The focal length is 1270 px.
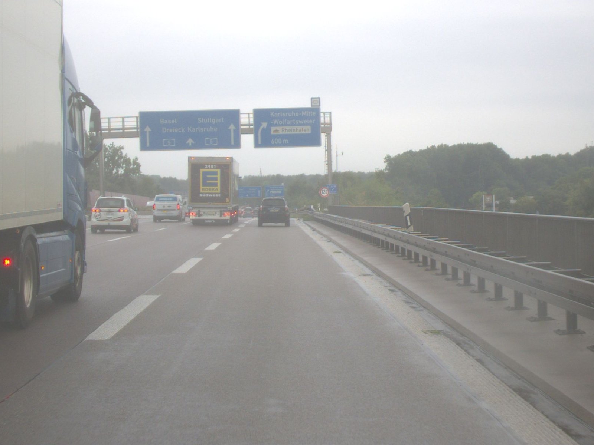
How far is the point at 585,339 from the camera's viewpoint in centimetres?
1126

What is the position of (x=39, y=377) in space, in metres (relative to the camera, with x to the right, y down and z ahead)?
(-2.03, 1.22, 10.03)

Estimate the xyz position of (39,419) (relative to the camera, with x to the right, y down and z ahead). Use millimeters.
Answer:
(-1669, 1271, 8247)

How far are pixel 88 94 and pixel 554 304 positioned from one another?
757cm

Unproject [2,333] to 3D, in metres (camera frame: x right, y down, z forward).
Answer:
(-3.05, 1.15, 13.12)

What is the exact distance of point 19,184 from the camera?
12.9 meters

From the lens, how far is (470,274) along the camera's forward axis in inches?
792

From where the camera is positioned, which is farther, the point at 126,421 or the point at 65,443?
the point at 126,421

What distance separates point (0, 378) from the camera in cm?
1004

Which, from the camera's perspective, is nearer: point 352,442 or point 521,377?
point 352,442

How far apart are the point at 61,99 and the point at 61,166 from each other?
832 mm

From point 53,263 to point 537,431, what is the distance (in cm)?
868

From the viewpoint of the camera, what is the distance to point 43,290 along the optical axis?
14626 millimetres

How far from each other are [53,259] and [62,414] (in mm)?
7058

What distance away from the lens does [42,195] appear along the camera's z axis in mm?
14139

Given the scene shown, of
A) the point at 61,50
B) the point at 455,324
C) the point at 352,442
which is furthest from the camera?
the point at 61,50

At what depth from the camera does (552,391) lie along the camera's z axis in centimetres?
931

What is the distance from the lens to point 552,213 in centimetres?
1777

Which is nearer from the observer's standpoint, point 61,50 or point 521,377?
point 521,377

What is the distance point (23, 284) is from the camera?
13565 mm

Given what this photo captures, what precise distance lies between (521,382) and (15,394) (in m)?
3.83

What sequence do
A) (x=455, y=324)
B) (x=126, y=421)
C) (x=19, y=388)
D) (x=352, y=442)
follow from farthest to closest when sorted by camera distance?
(x=455, y=324)
(x=19, y=388)
(x=126, y=421)
(x=352, y=442)

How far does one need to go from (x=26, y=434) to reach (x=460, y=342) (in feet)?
18.8
